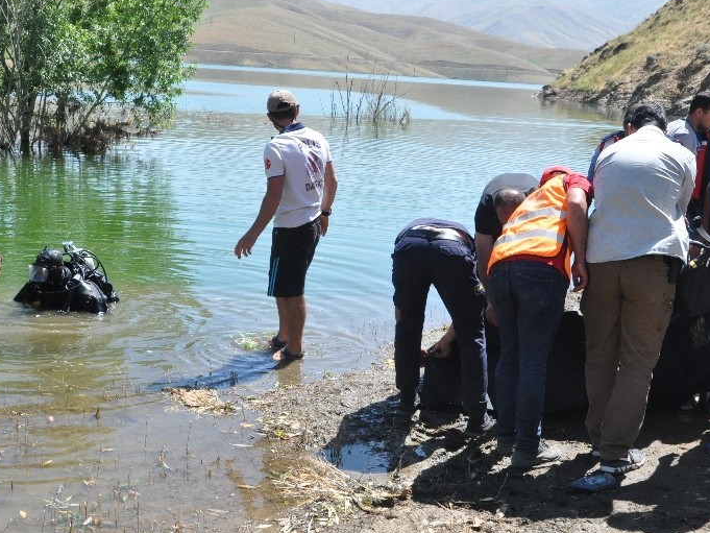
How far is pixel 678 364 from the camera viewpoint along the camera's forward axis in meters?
6.02

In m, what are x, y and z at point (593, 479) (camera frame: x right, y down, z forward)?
(1.24, 1.11, 5.02)

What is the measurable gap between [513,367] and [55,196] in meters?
14.4

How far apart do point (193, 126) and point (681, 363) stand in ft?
96.9

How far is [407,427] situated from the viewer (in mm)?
6361

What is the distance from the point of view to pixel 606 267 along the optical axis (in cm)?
501

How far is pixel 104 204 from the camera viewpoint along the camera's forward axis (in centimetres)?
1746

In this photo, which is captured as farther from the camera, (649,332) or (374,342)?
(374,342)

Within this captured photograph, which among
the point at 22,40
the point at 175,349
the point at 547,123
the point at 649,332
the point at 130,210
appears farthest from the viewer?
the point at 547,123

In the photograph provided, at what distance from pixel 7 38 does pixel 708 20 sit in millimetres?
52794

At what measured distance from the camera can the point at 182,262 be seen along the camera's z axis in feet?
40.4

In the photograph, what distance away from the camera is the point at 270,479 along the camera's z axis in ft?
18.2

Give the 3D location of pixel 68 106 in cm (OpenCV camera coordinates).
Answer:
(-763, -425, 2560)

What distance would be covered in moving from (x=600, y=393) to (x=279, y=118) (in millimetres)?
3447

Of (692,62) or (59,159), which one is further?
(692,62)

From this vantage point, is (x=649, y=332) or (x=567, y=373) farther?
(x=567, y=373)

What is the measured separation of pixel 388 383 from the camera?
24.3 feet

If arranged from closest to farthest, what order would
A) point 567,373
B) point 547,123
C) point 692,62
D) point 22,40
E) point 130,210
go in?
point 567,373, point 130,210, point 22,40, point 547,123, point 692,62

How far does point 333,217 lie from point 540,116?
1456 inches

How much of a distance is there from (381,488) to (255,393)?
2176mm

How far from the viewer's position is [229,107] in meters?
45.9

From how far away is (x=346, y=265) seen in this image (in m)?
12.4

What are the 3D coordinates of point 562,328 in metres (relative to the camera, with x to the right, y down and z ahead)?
(1.33, 0.40, 6.19)
